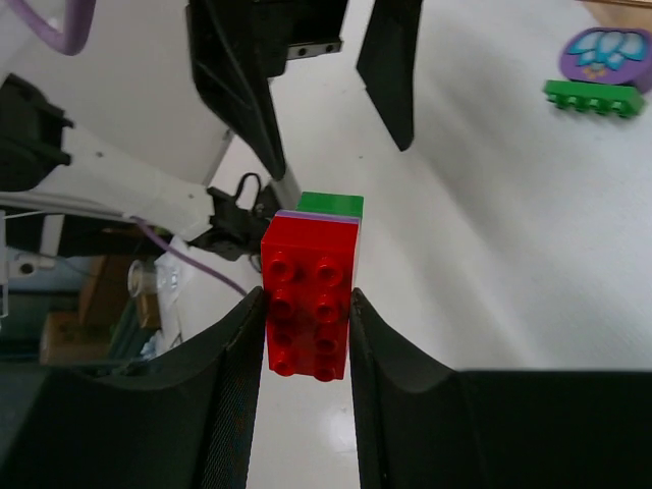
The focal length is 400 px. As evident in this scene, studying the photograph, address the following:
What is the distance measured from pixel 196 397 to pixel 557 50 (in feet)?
1.338

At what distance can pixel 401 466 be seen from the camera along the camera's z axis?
2.50 inches

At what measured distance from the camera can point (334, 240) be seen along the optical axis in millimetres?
134

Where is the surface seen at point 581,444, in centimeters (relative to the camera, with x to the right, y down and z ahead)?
(2.0, 1.5, 3.1)

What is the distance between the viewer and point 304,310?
0.461 feet

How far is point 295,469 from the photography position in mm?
553

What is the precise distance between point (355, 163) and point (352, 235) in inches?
16.34

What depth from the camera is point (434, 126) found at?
438 millimetres

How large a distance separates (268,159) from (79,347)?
5.055m

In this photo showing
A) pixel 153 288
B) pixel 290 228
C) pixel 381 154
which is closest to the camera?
pixel 290 228

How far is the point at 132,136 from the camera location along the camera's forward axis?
0.792m

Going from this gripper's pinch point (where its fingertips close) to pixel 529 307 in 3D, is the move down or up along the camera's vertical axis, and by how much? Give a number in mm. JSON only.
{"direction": "down", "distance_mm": 32}

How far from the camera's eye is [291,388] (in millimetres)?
582

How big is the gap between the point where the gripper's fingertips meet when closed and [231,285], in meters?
0.630

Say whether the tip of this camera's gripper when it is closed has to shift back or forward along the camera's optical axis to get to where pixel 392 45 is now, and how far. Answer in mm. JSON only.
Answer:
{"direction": "forward", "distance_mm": 78}

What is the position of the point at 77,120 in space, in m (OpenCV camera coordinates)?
(-0.460, -0.240, 0.730)

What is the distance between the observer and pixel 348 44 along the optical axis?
57.4cm

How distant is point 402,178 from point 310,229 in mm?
349

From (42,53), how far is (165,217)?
0.394 metres

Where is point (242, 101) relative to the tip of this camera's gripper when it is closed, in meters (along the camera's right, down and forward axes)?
(-0.039, -0.097, 0.066)

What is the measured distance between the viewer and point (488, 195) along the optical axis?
1.244 ft

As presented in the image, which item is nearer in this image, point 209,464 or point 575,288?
point 209,464

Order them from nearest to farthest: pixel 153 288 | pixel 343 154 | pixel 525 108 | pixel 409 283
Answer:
pixel 525 108, pixel 409 283, pixel 343 154, pixel 153 288

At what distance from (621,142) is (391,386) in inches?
13.25

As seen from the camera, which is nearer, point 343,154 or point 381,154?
point 381,154

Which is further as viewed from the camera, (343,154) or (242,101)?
(343,154)

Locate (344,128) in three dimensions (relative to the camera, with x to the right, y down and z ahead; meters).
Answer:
(0.026, -0.171, 0.561)
